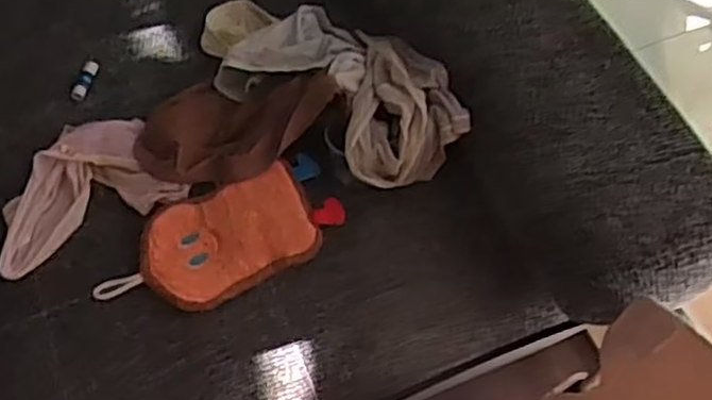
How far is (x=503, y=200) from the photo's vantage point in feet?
2.952

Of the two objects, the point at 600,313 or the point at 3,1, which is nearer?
the point at 600,313

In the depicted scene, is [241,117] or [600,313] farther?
[241,117]

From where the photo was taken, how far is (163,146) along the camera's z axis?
0.979 metres

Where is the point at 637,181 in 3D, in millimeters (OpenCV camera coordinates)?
(297, -20, 844)

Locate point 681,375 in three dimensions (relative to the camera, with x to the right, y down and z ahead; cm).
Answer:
(32.8, 17.6, 80.7)

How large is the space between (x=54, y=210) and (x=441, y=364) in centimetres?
50.1

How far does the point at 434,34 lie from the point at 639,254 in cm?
37.2

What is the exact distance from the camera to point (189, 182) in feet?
3.123

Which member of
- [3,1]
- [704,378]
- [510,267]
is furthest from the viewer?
[3,1]

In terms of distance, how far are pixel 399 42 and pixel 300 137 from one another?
194 mm

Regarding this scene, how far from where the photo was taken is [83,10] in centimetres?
116.0

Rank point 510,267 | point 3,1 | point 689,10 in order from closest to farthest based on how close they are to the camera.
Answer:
1. point 510,267
2. point 3,1
3. point 689,10

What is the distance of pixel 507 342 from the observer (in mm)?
940

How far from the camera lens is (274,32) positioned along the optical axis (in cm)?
102.6

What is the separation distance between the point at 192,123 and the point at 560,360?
0.664 m

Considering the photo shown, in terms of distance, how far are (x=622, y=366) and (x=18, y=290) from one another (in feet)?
2.275

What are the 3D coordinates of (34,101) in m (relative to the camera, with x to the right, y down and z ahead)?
(-0.429, -0.131, 1.045)

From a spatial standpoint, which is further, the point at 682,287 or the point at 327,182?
the point at 327,182

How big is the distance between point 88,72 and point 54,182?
0.619 ft

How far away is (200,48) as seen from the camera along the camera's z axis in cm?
111.0

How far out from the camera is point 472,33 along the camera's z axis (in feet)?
3.140

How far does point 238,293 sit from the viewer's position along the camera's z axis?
2.952ft
